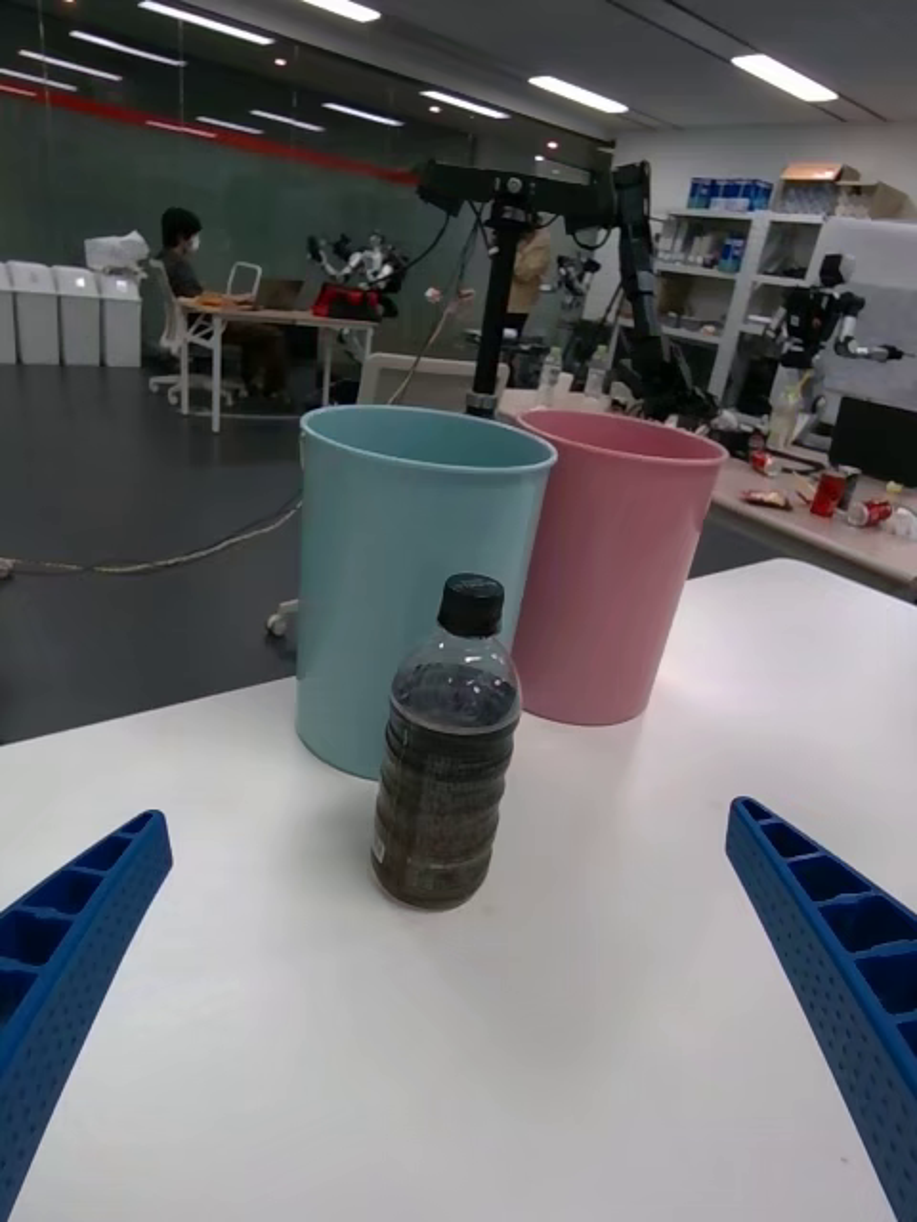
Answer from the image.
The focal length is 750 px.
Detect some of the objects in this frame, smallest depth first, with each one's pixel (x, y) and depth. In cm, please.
plastic bottle: [455, 705], 36.2 cm
light blue bin: [398, 501], 42.0 cm
pink bin: [627, 501], 52.1 cm
red can: [872, 512], 169.7 cm
red can: [831, 485], 170.0 cm
white chair: [442, 384], 200.7 cm
laptop: [877, 440], 223.8 cm
plastic bottle: [551, 371], 265.4 cm
white chair: [178, 327], 463.7 cm
laptop: [281, 294], 465.0 cm
white trash bin: [33, 285], 515.1 cm
white trash bin: [79, 294], 535.6 cm
white trash bin: [121, 300], 553.8 cm
white shelf: [667, 268], 724.3 cm

